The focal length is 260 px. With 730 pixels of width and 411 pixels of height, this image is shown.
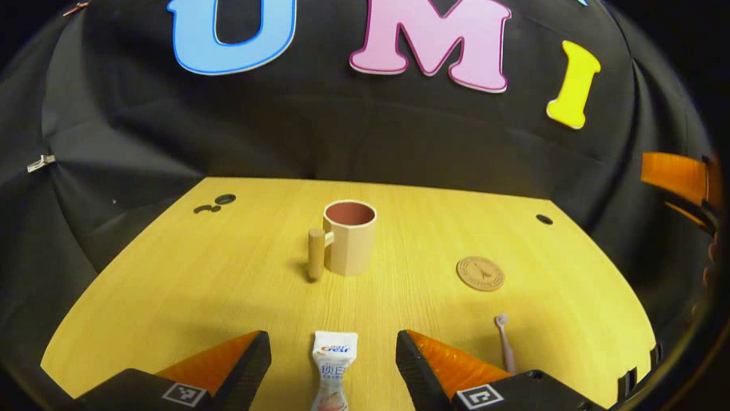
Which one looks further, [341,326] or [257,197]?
[257,197]

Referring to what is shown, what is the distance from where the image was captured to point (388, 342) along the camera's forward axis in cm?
25.9

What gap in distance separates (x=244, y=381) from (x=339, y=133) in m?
0.541

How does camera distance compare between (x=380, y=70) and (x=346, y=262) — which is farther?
(x=380, y=70)

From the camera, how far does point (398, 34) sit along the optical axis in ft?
1.257

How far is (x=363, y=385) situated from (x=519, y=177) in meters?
0.669

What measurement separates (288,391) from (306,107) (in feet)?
1.796

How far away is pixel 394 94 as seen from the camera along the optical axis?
1.571 feet

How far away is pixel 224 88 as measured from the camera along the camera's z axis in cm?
43.5

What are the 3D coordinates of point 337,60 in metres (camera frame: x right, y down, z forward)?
(-0.044, -0.321, 0.422)

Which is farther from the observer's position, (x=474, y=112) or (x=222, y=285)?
(x=474, y=112)

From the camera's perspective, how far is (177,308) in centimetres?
24.9

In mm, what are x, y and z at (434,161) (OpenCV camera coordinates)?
(167, -121, 590)

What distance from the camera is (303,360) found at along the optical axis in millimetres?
225

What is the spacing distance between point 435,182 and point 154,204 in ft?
2.533

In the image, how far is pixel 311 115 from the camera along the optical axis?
0.510 m

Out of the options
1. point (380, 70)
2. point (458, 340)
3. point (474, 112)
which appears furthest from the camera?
point (474, 112)

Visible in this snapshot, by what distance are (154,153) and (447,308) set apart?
2.486 ft

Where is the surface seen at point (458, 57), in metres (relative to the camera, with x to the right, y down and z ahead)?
(0.197, -0.341, 0.412)

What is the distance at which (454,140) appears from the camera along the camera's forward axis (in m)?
0.552

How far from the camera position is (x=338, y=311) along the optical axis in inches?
11.63

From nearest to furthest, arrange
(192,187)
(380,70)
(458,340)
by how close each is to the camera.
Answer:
1. (458,340)
2. (380,70)
3. (192,187)

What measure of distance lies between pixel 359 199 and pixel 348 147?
0.139 m
